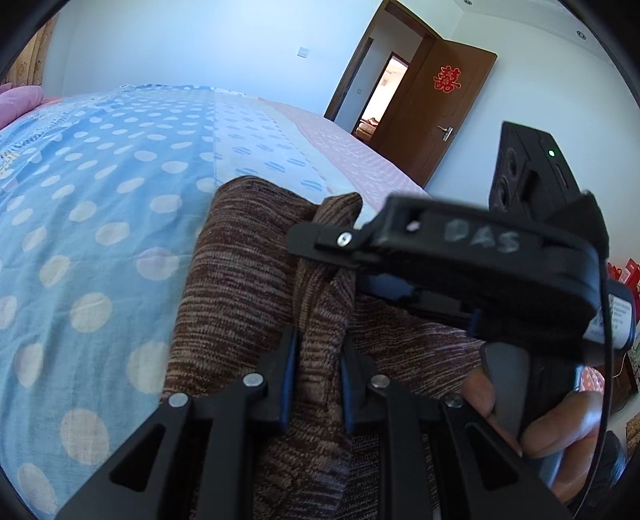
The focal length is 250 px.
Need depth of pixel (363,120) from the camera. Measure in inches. About 147.7 inches.
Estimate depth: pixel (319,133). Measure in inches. About 24.9 inches.
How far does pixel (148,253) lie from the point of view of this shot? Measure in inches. About 5.6 inches.
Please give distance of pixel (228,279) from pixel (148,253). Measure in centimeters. About 7.1 centimeters.
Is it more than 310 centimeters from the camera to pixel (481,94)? Nope.
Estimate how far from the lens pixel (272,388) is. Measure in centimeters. About 7.5 centimeters.
